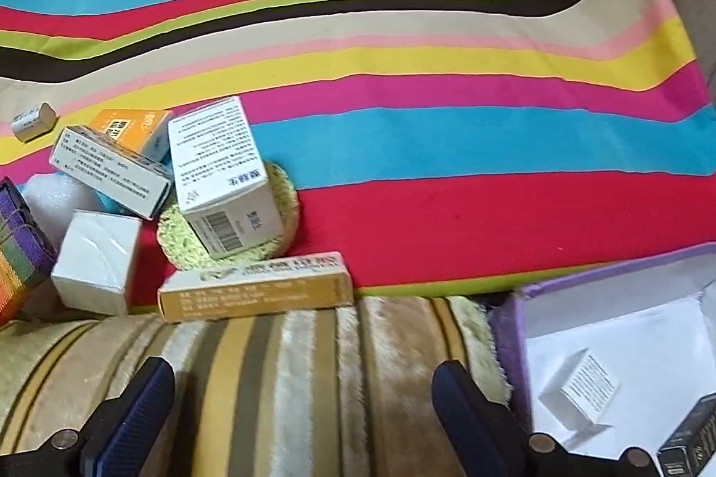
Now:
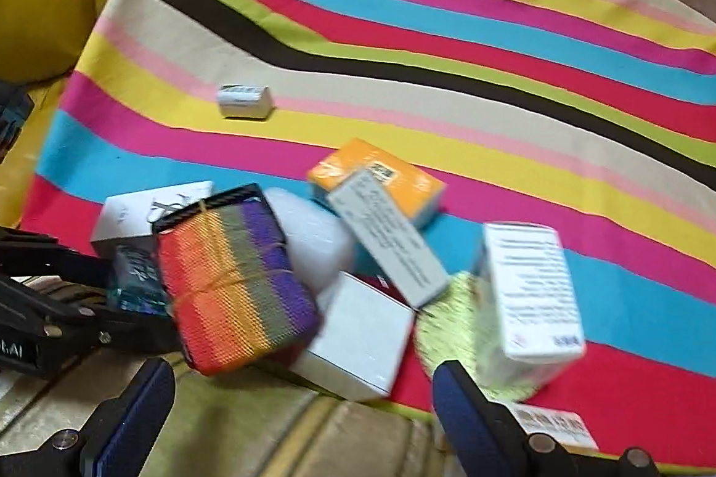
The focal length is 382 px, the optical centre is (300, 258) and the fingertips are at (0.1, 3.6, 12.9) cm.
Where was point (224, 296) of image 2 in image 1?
out of view
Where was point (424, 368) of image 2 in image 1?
[169, 263]
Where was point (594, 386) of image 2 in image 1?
[363, 221]
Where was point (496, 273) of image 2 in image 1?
[174, 153]
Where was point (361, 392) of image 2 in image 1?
[109, 299]
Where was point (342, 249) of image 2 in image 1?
[77, 196]
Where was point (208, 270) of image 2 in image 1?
out of view
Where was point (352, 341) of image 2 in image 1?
[86, 257]
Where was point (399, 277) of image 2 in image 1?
[123, 197]
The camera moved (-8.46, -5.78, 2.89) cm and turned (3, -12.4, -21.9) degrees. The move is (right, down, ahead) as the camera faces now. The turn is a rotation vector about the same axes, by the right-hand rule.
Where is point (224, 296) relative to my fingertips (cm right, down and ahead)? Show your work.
In image 1: out of view, so can't triangulate
Estimated depth ≈ 14.8 cm
Right of the camera = (x - centre x) · depth / focal length = (224 - 300) · 14.8 / 382 = -2.9 cm
Down from the camera = (y - centre y) · depth / focal length = (296 - 258) · 14.8 / 382 = 1.5 cm
Offset = (right, down, depth) - fingertips = (-2.9, 1.5, 14.8) - (0.1, 3.6, 12.9) = (-3.0, -2.1, 1.9) cm
Is that point where the fingertips would close? no
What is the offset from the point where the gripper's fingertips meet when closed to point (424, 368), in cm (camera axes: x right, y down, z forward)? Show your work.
In image 1: (169, 263)
Lens distortion: small
Corrected for the turn = (169, 263) rotated by (-3, 12.4, 21.9) degrees = (258, 250)
Disparity in x = 258 - 424 = -166 px
Pixels from centre = 258 - 300 = -42 px
Depth = (focal length · move right - pixels from centre · move ahead) / disparity = (382 · (-8.46) - (-42) · 2.89) / (-166) = (-3231.72 - (-121.38)) / (-166) = -3110.34 / (-166) = 18.7 cm
Right of the camera ≈ 6.5 cm
Down from the camera ≈ 5.7 cm
Offset = (right, down, depth) - fingertips = (6.5, 5.7, 18.7) - (0.1, 3.6, 12.9) = (6.4, 2.1, 5.8) cm
Is that point where the fingertips would close? no
